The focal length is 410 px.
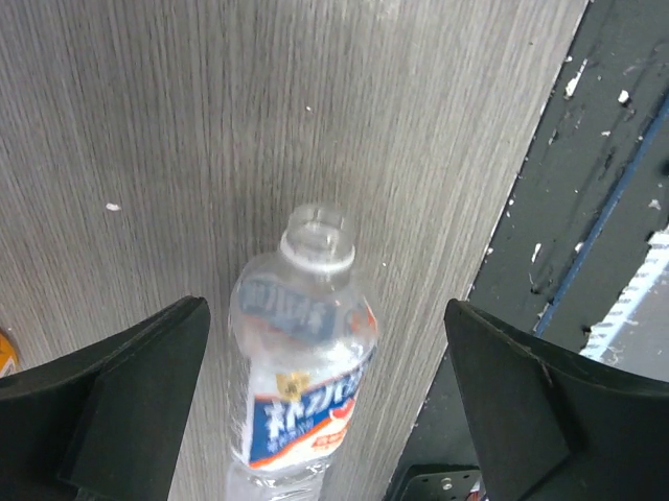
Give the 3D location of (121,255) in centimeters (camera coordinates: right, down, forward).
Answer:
(-10.2, 0.1, 19.5)

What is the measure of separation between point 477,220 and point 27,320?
0.239 meters

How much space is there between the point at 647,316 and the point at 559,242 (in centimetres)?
12.1

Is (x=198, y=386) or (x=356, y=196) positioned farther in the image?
(x=198, y=386)

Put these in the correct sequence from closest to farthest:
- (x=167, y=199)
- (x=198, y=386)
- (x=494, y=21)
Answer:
(x=494, y=21) → (x=167, y=199) → (x=198, y=386)

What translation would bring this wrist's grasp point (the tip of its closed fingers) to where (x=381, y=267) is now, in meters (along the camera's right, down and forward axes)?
(0.028, -0.010, 0.075)

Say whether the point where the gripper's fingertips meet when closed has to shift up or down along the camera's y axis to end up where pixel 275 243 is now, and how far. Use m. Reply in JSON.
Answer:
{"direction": "up", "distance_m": 0.023}

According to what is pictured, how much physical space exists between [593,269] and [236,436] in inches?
8.83

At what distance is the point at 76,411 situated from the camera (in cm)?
7.2

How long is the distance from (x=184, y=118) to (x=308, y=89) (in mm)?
51

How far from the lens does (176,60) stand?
151 millimetres

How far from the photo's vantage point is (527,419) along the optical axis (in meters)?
0.088

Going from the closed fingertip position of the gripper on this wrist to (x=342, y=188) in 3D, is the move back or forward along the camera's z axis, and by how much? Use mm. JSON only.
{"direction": "forward", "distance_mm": 43}

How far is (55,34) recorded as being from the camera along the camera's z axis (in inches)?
5.54

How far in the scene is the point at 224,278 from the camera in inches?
8.36

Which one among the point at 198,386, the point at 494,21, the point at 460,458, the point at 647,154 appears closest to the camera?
the point at 494,21

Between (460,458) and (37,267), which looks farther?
(460,458)

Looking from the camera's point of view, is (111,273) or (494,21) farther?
(111,273)

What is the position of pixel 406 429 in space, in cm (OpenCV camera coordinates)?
(5.6, 14.1, 32.6)

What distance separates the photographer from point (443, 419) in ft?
1.061

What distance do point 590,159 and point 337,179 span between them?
12.8 cm

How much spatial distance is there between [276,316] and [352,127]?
86 millimetres

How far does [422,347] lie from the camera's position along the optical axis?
0.269 metres

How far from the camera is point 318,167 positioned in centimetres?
18.5

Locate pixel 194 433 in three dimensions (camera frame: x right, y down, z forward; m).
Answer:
(-0.099, 0.127, 0.287)

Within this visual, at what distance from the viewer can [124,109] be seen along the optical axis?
0.158 m

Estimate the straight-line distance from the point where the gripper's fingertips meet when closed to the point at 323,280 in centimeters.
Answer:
1.8
